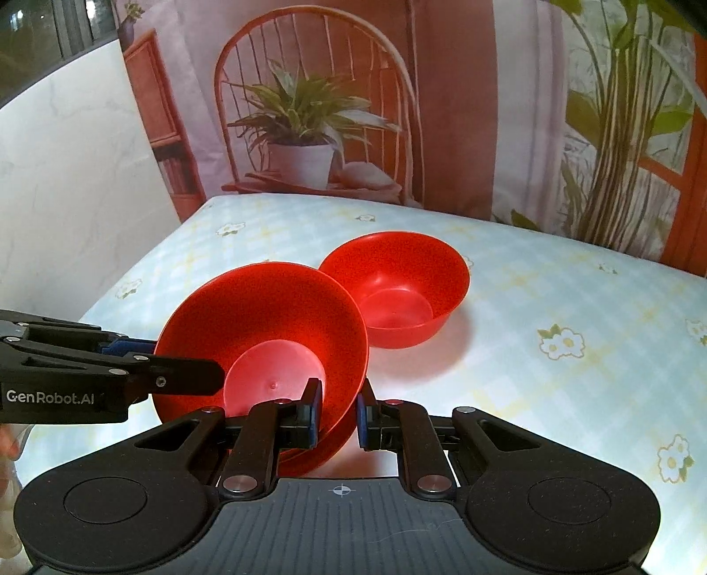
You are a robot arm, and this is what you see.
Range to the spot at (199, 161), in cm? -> ~68.4 cm
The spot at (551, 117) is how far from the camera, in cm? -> ~30.5 cm
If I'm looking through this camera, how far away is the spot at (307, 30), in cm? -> ~36.5 cm
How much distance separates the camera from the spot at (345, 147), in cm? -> ~49.5 cm
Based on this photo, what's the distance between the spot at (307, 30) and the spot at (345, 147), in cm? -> ~20.9 cm
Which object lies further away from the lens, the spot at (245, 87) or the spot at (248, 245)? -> the spot at (245, 87)
